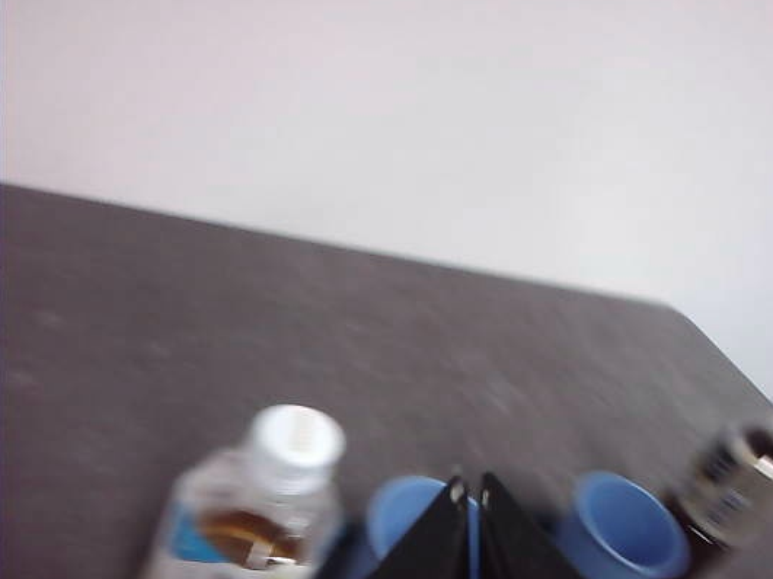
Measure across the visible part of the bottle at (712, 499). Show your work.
True span ≈ 6.8 cm
Edge pixels: (688, 476), (752, 538)
Span in the image = √((752 - 688)² + (538 - 476)²) = 89 px
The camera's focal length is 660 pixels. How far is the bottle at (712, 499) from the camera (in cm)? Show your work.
Depth = focal length × true span / span in the image = 660 × 6.8 / 89 = 50.4 cm
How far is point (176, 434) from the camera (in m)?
0.491
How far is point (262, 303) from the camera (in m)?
0.664
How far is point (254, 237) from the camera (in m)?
0.753
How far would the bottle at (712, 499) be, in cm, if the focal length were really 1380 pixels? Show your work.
Depth = focal length × true span / span in the image = 1380 × 6.8 / 89 = 105.4 cm
